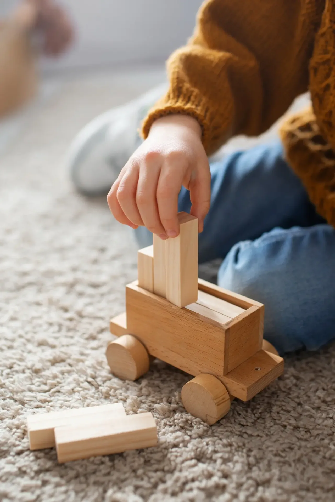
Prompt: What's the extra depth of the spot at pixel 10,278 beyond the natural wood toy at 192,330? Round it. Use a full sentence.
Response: Along the optical axis, the spot at pixel 10,278 is offset behind the natural wood toy at 192,330 by 8 in.

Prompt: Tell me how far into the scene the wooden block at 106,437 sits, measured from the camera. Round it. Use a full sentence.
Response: The picture puts the wooden block at 106,437 at a depth of 21 in.

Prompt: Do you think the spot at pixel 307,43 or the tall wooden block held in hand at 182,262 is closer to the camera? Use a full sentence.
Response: Depth-wise, of the spot at pixel 307,43 and the tall wooden block held in hand at 182,262, the nearer is the tall wooden block held in hand at 182,262.

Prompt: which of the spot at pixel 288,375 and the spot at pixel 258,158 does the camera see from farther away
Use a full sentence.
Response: When the spot at pixel 288,375 and the spot at pixel 258,158 are compared by camera distance, the farther is the spot at pixel 258,158.

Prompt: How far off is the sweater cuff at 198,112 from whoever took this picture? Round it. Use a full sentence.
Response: Relative to the camera, the sweater cuff at 198,112 sits at a depth of 24 in.

